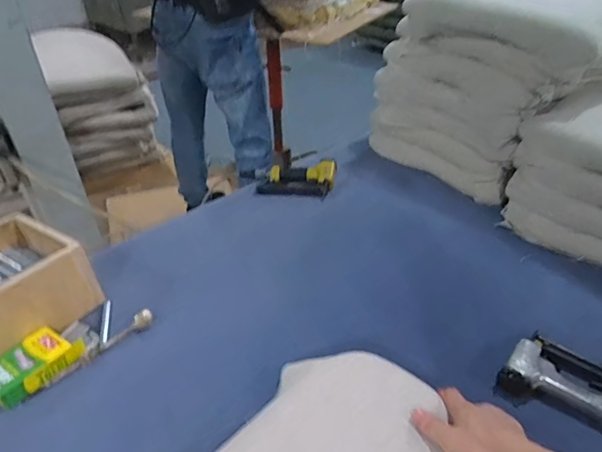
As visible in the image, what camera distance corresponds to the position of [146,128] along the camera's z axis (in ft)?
8.32

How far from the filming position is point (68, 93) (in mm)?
2364

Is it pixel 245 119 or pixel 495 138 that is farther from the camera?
pixel 245 119

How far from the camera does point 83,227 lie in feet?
4.92

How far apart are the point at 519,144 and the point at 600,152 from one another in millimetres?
188

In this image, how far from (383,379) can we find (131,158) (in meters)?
2.31

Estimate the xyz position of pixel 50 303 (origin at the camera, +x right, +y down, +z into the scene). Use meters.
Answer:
(-0.406, 0.128, 0.797)

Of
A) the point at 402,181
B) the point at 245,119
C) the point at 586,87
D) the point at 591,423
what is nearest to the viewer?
the point at 591,423

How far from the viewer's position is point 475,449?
1.624 feet

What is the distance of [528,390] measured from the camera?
2.165 ft

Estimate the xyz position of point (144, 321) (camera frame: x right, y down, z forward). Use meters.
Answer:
(-0.265, 0.165, 0.820)

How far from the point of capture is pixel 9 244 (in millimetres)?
884

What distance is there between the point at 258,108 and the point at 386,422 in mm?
1152

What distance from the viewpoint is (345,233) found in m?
1.03

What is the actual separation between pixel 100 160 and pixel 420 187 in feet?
6.51

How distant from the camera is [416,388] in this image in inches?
23.96

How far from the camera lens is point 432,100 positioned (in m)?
1.15

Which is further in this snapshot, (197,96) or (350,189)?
(197,96)

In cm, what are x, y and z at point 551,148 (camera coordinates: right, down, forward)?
(52.0, -16.2, 89.7)

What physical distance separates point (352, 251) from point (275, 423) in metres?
0.47

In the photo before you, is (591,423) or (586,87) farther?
(586,87)

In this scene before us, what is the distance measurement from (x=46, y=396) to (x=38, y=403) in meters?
0.01

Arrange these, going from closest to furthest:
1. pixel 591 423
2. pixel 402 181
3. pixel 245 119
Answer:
pixel 591 423 → pixel 402 181 → pixel 245 119
